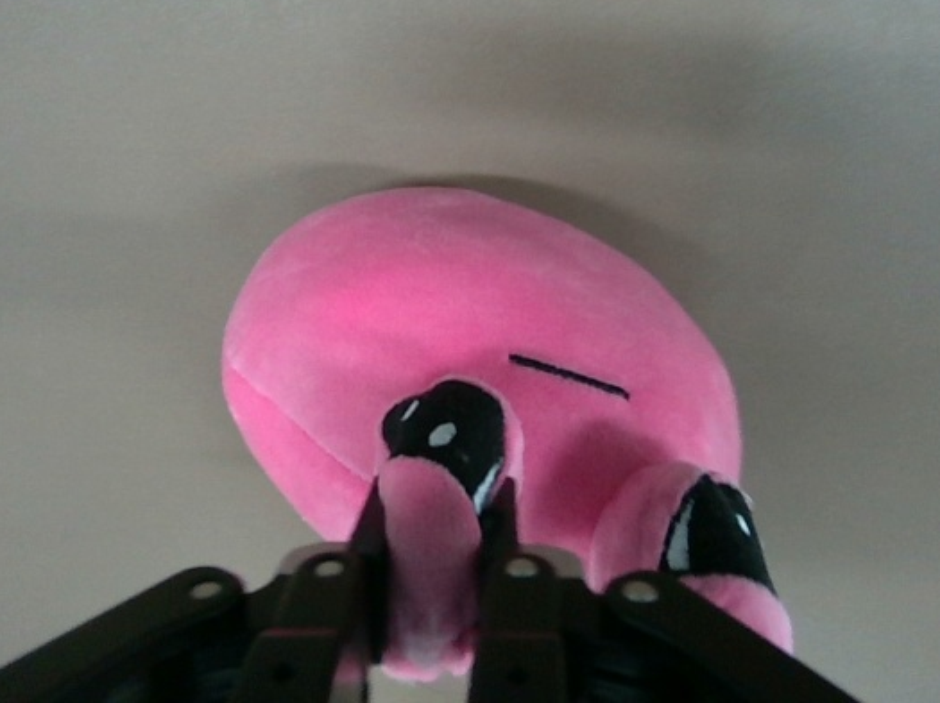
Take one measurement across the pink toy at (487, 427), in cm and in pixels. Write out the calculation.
Actual size ~ 16.0 cm
Edges: (251, 447), (734, 407)
Size in the image = sqrt((734 - 251)**2 + (447 - 407)**2) = 485 px
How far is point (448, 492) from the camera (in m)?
0.136
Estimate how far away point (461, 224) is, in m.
0.223
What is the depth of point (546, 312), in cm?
20.5
